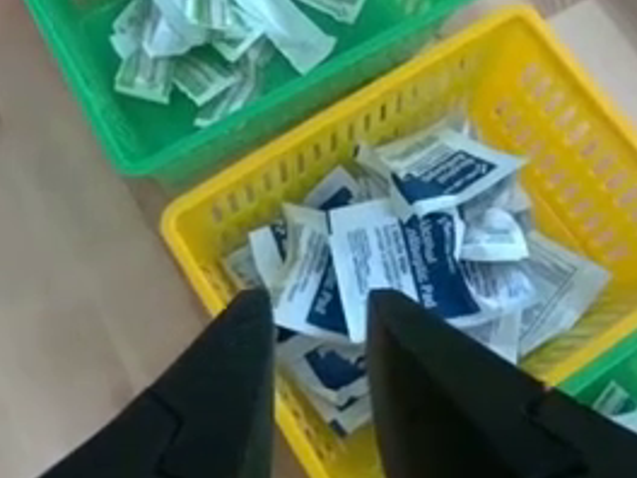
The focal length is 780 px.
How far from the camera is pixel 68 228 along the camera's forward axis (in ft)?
1.017

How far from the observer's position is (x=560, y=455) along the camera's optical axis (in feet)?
0.222

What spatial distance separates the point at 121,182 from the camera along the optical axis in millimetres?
316

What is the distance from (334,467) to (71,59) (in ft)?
0.540

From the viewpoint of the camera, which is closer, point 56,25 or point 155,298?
point 56,25

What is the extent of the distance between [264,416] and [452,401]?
0.019m

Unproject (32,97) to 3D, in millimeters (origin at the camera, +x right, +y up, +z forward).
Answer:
(-122, 60, 324)

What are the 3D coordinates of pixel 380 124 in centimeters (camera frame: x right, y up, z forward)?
(2.2, 4.2, 28.6)

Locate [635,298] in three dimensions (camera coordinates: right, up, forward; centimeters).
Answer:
(10.5, -1.9, 27.1)

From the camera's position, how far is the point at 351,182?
0.295 meters

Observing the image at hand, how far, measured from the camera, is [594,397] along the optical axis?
29.7 cm

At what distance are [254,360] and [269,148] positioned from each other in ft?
0.599

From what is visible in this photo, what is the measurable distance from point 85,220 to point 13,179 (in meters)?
0.036

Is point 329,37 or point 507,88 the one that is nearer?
point 507,88

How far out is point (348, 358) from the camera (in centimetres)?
27.4

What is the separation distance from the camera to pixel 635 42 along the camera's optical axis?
0.344 metres

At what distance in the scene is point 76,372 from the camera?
29.5cm

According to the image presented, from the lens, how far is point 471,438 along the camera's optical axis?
0.076m

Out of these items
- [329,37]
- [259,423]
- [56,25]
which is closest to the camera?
[259,423]

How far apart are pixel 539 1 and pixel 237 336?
30.1cm

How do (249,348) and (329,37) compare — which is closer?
(249,348)

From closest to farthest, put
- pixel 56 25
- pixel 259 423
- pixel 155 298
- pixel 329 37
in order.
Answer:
1. pixel 259 423
2. pixel 56 25
3. pixel 155 298
4. pixel 329 37

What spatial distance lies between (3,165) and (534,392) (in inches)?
11.18
